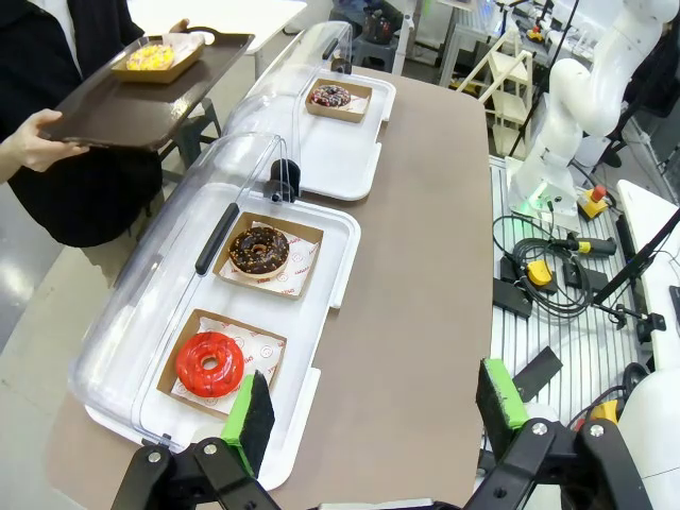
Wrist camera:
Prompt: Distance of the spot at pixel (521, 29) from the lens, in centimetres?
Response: 195.0

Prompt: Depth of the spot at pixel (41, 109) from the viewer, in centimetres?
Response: 46.8

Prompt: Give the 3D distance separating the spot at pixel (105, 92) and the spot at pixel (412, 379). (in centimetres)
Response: 67.5

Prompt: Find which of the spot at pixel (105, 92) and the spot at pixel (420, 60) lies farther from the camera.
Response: spot at pixel (420, 60)

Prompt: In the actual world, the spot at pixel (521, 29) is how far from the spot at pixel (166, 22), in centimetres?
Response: 205.6

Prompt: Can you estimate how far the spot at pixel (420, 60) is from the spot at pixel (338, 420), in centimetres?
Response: 319.3

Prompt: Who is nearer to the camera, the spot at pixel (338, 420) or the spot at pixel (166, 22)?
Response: spot at pixel (338, 420)

